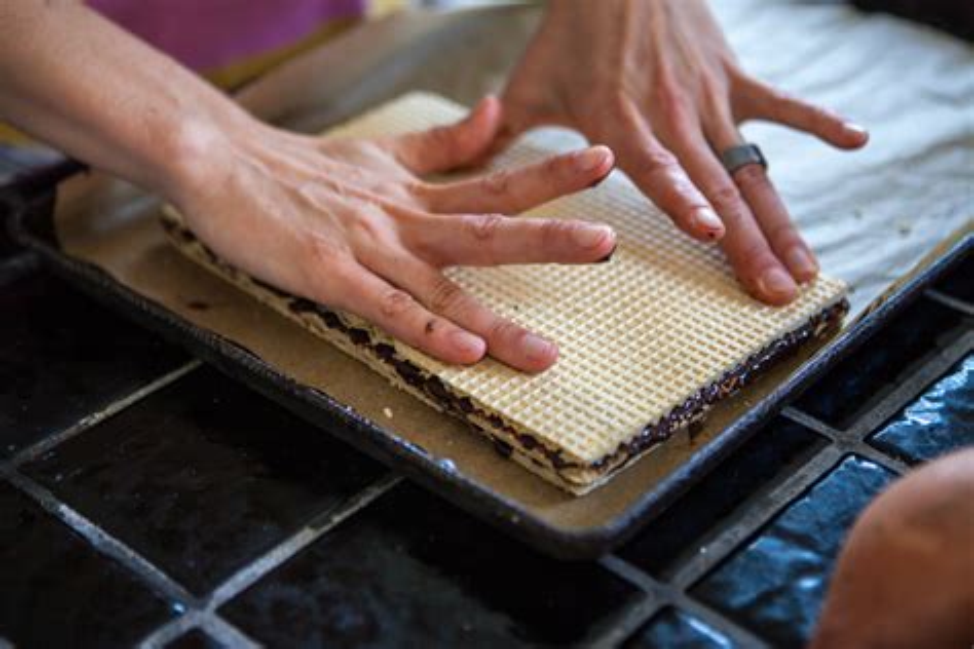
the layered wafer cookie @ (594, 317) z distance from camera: 838 millimetres.
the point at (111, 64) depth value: 880 millimetres.
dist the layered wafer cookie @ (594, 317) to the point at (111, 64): 247 millimetres.
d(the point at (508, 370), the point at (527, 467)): 45 millimetres.
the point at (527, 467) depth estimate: 786 millimetres.
